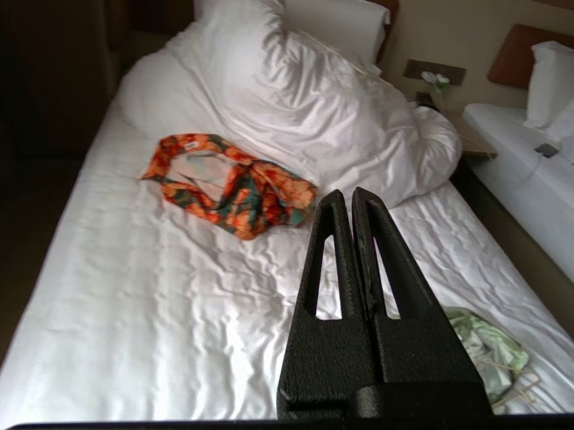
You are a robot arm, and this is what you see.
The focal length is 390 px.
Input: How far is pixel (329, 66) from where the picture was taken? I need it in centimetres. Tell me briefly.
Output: Maybe 107.5 cm.
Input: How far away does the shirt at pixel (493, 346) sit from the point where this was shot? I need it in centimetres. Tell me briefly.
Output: Around 78.5 cm.
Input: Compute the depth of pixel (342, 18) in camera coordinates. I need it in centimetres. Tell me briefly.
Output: I'd say 148.4 cm.
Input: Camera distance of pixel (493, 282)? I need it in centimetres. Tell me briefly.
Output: About 96.7 cm from the camera.
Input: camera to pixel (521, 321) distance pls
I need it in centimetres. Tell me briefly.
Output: The depth is 87.7 cm.
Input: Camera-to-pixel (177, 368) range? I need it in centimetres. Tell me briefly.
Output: Approximately 68.2 cm.
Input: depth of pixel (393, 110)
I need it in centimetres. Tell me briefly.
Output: 112.7 cm.
